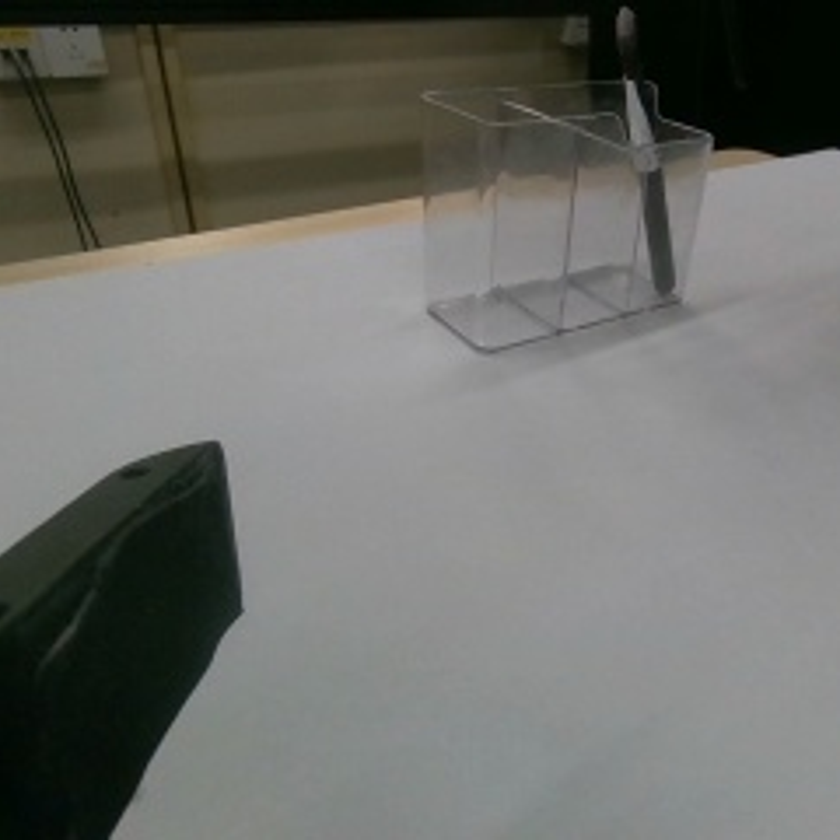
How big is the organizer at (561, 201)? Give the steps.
True span: about 13.1 cm
Edges: (424, 221), (696, 207)
Apparent span = sqrt((696 - 424)^2 + (221 - 207)^2) = 272 px
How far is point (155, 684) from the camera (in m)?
0.08
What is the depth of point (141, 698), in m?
0.07
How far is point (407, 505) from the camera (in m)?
0.26
